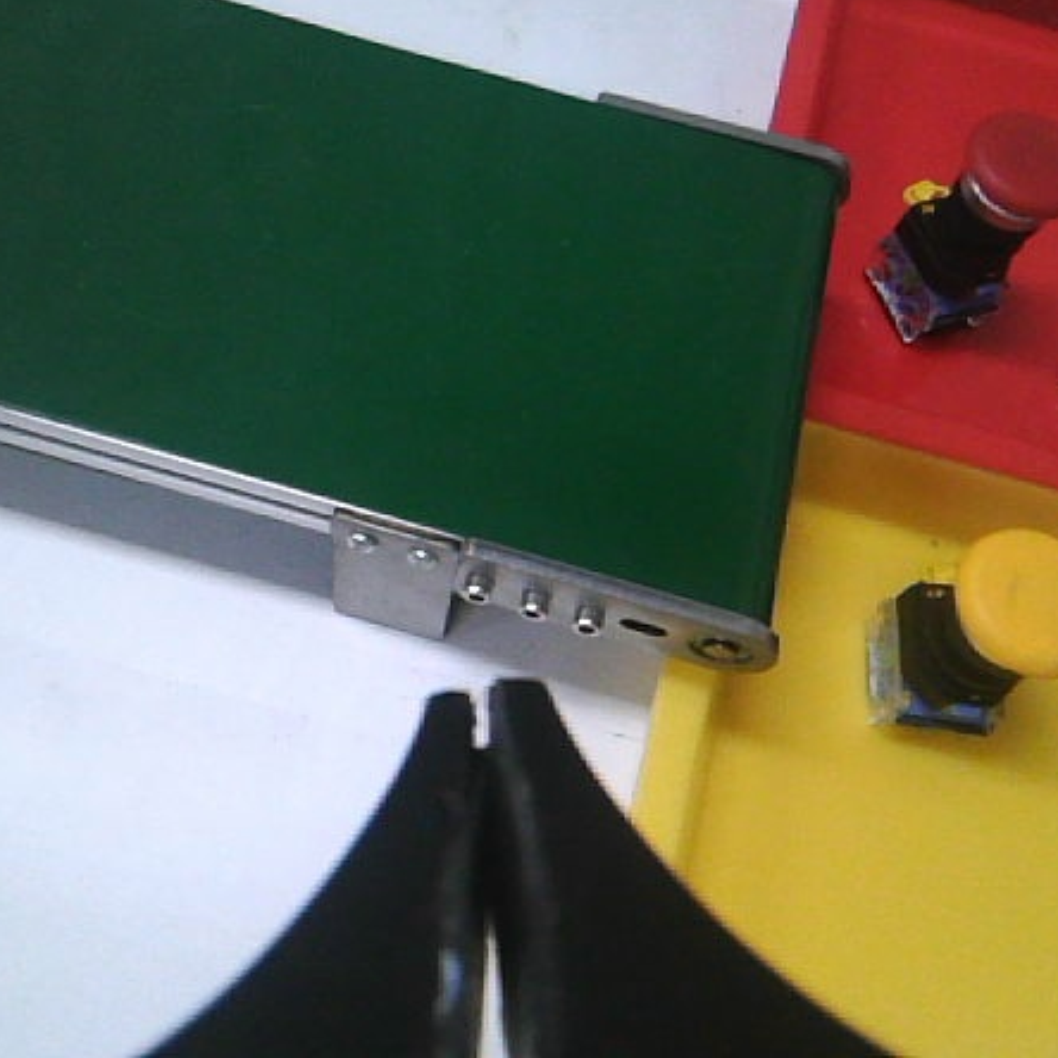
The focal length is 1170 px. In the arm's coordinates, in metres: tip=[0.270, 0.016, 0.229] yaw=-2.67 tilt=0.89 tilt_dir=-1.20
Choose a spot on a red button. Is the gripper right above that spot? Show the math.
Red button: pixel (1025, 163)
Spot straight below the gripper: (410, 1008)
Error right in the picture ≈ 0.172 m
Error up in the picture ≈ 0.214 m
Picture right, in the arm's axes = (cos(yaw), sin(yaw)) = (cos(-2.67), sin(-2.67)) = (-0.891, -0.454)
Picture up, in the arm's axes = (-sin(yaw), cos(yaw)) = (0.454, -0.891)
Move = error right × picture right + error up × picture up = 0.172 × (-0.891, -0.454) + 0.214 × (0.454, -0.891) = (-0.056, -0.269) m
Target = tip + move = (0.270, 0.016) + (-0.056, -0.269) = (0.214, -0.253) m
Length of the move = √((-0.056)² + (-0.269)²) = 0.275 m
Lined up (within 0.02 m)? 0.275 ≥ 0.02, so no
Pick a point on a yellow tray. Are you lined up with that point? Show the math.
Yellow tray: pixel (999, 892)
Spot straight below the gripper: (410, 1008)
Error right in the picture ≈ 0.160 m
Error up in the picture ≈ 0.027 m
Picture right, in the arm's axes = (cos(yaw), sin(yaw)) = (cos(-2.67), sin(-2.67)) = (-0.891, -0.454)
Picture up, in the arm's axes = (-sin(yaw), cos(yaw)) = (0.454, -0.891)
Move = error right × picture right + error up × picture up = 0.160 × (-0.891, -0.454) + 0.027 × (0.454, -0.891) = (-0.130, -0.097) m
Target = tip + move = (0.270, 0.016) + (-0.130, -0.097) = (0.140, -0.081) m
Length of the move = √((-0.130)² + (-0.097)²) = 0.162 m
Lined up (within 0.02 m)? 0.162 ≥ 0.02, so no
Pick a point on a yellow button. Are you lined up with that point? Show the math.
Yellow button: pixel (1032, 604)
Spot straight below the gripper: (410, 1008)
Error right in the picture ≈ 0.145 m
Error up in the picture ≈ 0.080 m
Picture right, in the arm's axes = (cos(yaw), sin(yaw)) = (cos(-2.67), sin(-2.67)) = (-0.891, -0.454)
Picture up, in the arm's axes = (-sin(yaw), cos(yaw)) = (0.454, -0.891)
Move = error right × picture right + error up × picture up = 0.145 × (-0.891, -0.454) + 0.080 × (0.454, -0.891) = (-0.093, -0.137) m
Target = tip + move = (0.270, 0.016) + (-0.093, -0.137) = (0.177, -0.121) m
Length of the move = √((-0.093)² + (-0.137)²) = 0.166 m
Lined up (within 0.02 m)? 0.166 ≥ 0.02, so no
